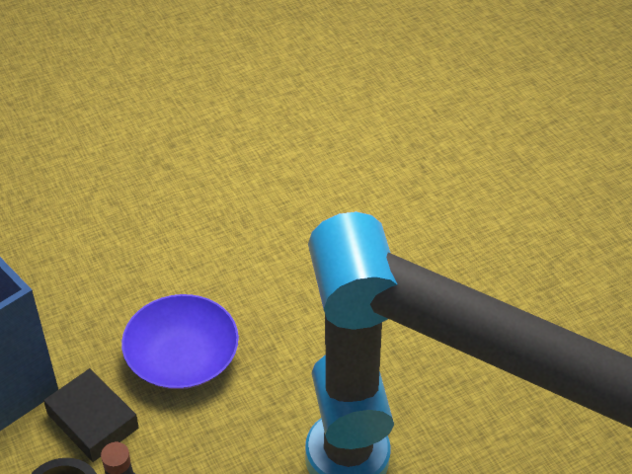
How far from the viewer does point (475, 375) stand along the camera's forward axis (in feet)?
4.991

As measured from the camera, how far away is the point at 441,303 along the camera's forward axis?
1089 millimetres

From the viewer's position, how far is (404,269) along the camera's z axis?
1109 mm

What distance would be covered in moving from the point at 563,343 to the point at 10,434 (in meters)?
0.766

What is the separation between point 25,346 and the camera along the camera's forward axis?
1376 mm

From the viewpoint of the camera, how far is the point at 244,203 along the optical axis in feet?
5.696

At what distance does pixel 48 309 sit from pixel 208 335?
244 millimetres

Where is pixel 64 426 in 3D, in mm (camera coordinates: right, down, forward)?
(-331, 249, 1421)

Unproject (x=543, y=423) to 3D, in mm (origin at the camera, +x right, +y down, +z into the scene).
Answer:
(307, 251, 1472)

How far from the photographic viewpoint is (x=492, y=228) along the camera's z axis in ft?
5.616

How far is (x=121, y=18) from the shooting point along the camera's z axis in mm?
2061

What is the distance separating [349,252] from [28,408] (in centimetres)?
59.0

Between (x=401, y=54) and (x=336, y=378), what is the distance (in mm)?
915

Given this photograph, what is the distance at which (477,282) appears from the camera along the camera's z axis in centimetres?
163.6

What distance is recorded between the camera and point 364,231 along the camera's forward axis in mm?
1127

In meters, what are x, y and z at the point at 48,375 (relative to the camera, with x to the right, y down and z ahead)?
(-0.359, 0.186, 1.448)
